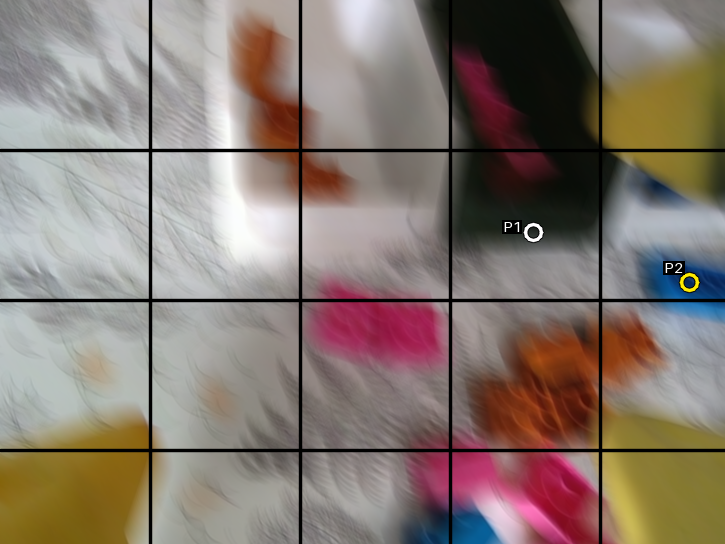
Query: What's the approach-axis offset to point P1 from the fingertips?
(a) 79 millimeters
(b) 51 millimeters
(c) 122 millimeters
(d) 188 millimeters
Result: (d)
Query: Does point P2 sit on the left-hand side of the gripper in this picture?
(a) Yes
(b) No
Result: (b)
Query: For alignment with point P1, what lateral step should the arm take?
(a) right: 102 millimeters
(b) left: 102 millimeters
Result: (a)
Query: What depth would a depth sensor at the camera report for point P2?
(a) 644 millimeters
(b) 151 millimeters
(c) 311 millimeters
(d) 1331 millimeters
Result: (c)
